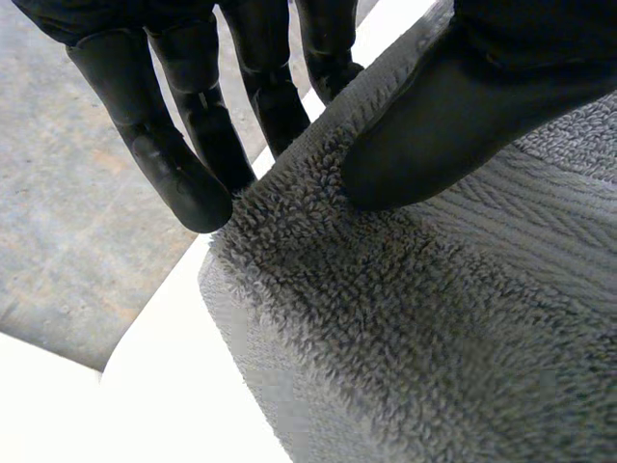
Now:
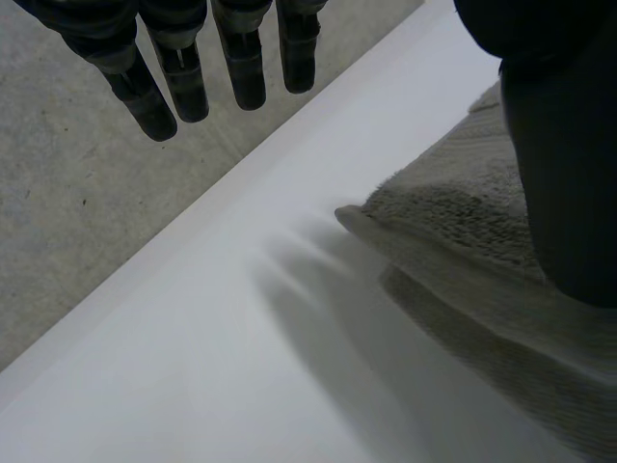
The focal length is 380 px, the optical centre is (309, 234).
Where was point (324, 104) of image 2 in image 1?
out of view
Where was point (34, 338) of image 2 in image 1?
[167, 271]
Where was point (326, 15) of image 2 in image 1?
out of view
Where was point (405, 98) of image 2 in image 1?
out of view
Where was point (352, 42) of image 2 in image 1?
out of view
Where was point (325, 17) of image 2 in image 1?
out of view
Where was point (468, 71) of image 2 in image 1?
out of view
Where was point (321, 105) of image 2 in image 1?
out of view
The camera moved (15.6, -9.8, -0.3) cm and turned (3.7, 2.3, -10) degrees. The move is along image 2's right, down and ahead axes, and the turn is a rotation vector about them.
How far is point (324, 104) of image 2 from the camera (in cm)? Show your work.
Match in image 1: out of view, so can't triangulate
Estimated depth ≈ 52.9 cm
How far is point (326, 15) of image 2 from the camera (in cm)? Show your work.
Match in image 1: out of view, so can't triangulate
Estimated depth ≈ 58.9 cm
